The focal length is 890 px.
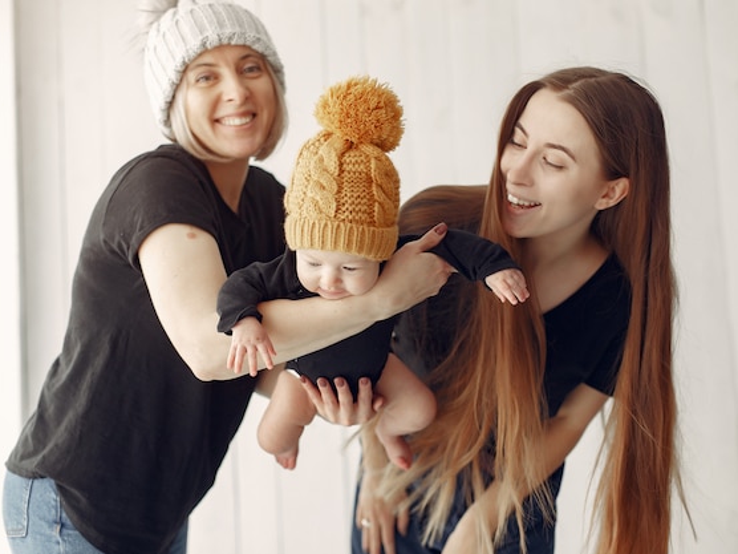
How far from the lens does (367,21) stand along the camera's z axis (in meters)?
1.82

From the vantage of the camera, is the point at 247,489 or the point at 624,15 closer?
the point at 624,15

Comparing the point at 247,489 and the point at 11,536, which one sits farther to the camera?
the point at 247,489

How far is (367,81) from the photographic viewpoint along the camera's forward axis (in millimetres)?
1031

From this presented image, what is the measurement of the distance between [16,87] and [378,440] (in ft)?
3.79

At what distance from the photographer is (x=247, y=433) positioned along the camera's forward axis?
1.99 meters

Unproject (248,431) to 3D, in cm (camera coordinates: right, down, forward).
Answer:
(-27, 34, 200)

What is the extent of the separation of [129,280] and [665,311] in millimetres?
781

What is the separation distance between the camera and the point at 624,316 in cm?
139

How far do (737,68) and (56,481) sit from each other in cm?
135

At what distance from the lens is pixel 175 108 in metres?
1.23

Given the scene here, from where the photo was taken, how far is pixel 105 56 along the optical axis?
202 centimetres

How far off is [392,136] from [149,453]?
57cm

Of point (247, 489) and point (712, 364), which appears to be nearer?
point (712, 364)

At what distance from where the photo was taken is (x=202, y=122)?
47.6 inches

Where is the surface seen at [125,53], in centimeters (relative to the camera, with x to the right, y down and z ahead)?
(-55, -50, 201)

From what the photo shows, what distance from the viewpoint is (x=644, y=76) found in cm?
166

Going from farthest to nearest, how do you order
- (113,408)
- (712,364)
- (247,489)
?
(247,489), (712,364), (113,408)

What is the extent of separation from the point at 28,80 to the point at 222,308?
126 centimetres

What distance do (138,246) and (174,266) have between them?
65mm

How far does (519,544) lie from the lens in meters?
1.49

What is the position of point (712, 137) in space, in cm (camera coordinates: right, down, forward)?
(64, -26, 165)

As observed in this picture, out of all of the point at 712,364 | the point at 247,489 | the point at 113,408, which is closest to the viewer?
the point at 113,408
